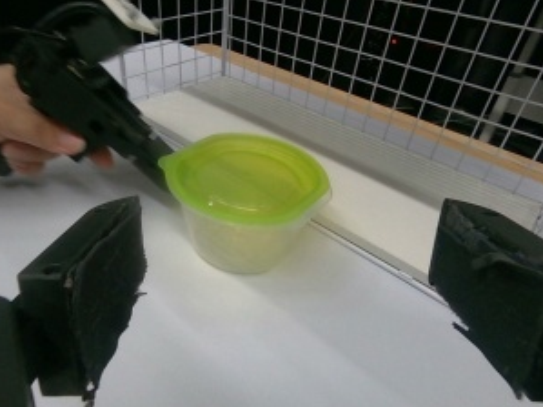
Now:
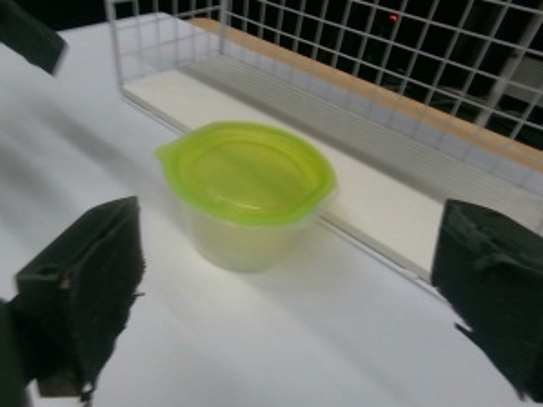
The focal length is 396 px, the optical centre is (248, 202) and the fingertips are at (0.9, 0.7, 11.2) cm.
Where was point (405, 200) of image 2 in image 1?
[401, 207]
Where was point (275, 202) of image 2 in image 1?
[271, 205]
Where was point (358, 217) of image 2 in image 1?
[355, 223]
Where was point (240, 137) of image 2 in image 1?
[239, 147]
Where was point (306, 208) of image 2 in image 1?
[300, 209]
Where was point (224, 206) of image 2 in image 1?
[222, 208]
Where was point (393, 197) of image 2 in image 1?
[388, 203]
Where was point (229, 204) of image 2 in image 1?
[227, 207]
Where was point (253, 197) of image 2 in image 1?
[250, 200]
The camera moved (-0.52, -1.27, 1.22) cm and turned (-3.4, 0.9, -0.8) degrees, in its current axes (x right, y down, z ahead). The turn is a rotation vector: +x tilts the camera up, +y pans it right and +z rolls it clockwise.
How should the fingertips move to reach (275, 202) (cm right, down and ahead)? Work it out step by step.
Match in image 1: (271, 205)
Lens distortion: small
Without the rotation = (271, 205) rotated by (3.4, -0.9, 0.8) degrees = (265, 182)
Disparity in y = 182 − 202 = -20 px
Pixels from centre = 182 − 202 = -20 px
Depth = (focal length × move down − pixels from centre × move ahead) / disparity = (396 × (-1.27) − (-20) × 1.22) / (-20) = (-502.92 − (-24.4)) / (-20) = -478.52 / (-20) = 23.9 cm
Right of the camera = (x − centre x) × depth / focal length = (275 − 248) × 23.9 / 396 = 1.6 cm
Down from the camera = (y − centre y) × depth / focal length = (202 − 202) × 23.9 / 396 = 0.0 cm
Offset = (right, down, depth) − fingertips = (1.6, 0.0, 23.9) − (0.9, 0.7, 11.2) = (0.7, -0.7, 12.7) cm
Between the fingers? no
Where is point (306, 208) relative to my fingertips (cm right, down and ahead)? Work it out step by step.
Match in image 1: (300, 209)
Lens distortion: small
Without the rotation = (300, 209) rotated by (3.4, -0.9, 0.8) degrees = (294, 186)
Disparity in y = 186 − 208 = -22 px
Pixels from centre = 186 − 202 = -16 px
Depth = (focal length × move down − pixels from centre × move ahead) / disparity = (396 × (-1.27) − (-16) × 1.22) / (-22) = (-502.92 − (-19.52)) / (-22) = -483.4 / (-22) = 22.0 cm
Right of the camera = (x − centre x) × depth / focal length = (306 − 248) × 22.0 / 396 = 3.2 cm
Down from the camera = (y − centre y) × depth / focal length = (208 − 202) × 22.0 / 396 = 0.3 cm
Offset = (right, down, depth) − fingertips = (3.2, 0.3, 22.0) − (0.9, 0.7, 11.2) = (2.3, -0.4, 10.8) cm
Between the fingers? no
